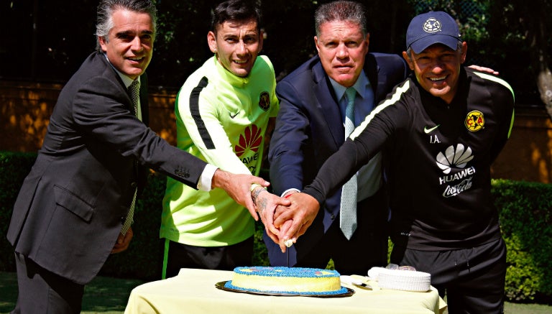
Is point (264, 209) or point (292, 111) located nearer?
point (264, 209)

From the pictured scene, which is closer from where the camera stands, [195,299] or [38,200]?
[195,299]

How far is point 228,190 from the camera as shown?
3.89m

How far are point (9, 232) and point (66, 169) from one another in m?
0.44

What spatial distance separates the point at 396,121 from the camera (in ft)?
13.5

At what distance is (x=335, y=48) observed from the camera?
175 inches

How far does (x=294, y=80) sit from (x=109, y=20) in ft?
3.53

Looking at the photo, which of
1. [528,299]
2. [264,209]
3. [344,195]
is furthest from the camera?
[528,299]

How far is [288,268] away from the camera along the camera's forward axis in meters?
3.51

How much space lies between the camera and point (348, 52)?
4.43m

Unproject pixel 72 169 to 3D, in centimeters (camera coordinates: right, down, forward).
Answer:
(-95, 6, 385)

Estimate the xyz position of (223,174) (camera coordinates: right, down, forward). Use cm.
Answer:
(-25, 8, 387)

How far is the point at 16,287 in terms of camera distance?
860 centimetres

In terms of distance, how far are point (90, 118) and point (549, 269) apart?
6366 millimetres

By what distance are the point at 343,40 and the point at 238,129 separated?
77cm

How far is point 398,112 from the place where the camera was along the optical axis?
413cm

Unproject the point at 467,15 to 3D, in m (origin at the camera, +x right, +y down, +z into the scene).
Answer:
(2.92, -2.16, 12.57)

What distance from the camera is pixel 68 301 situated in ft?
12.8

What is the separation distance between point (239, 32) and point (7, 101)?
9.88 metres

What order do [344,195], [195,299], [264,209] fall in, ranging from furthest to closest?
[344,195] > [264,209] > [195,299]

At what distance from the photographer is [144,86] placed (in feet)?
14.9

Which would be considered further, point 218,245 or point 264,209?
point 218,245

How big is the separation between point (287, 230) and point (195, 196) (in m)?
1.13
